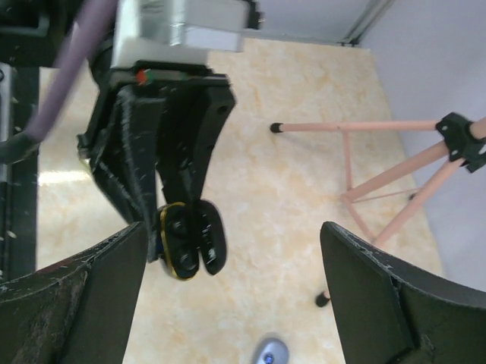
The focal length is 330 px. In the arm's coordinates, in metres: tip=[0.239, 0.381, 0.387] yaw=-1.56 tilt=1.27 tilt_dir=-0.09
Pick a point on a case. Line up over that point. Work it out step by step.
Case: pixel (183, 244)
Going straight down, the gripper lands at: (156, 289)
Gap right in the picture ~ -0.010 m, ignoring height (the point only appears right of the landing spot because of the viewpoint)
Gap up in the picture ~ 0.008 m
Picture right, in the arm's axes = (cos(yaw), sin(yaw)) = (cos(-1.56), sin(-1.56)) = (0.011, -1.000)
Picture up, in the arm's axes = (-sin(yaw), cos(yaw)) = (1.000, 0.011)
Move = gap right * picture right + gap up * picture up = -0.010 * (0.011, -1.000) + 0.008 * (1.000, 0.011) = (0.008, 0.010) m
Goal = tip + move = (0.239, 0.381) + (0.008, 0.010) = (0.247, 0.391) m
Length of the move = sqrt(0.008**2 + 0.010**2) = 0.013 m
Lined up before moving (within 0.02 m)? 0.013 < 0.02, so yes
